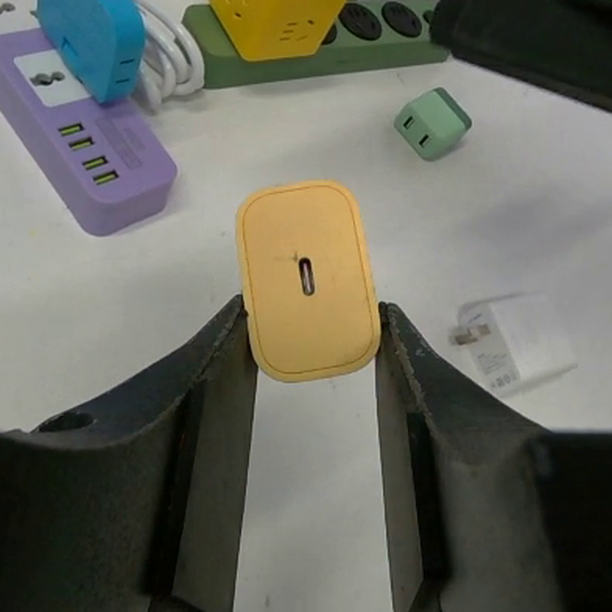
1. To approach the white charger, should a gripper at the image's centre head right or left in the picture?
right
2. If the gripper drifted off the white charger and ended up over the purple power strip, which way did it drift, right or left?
left
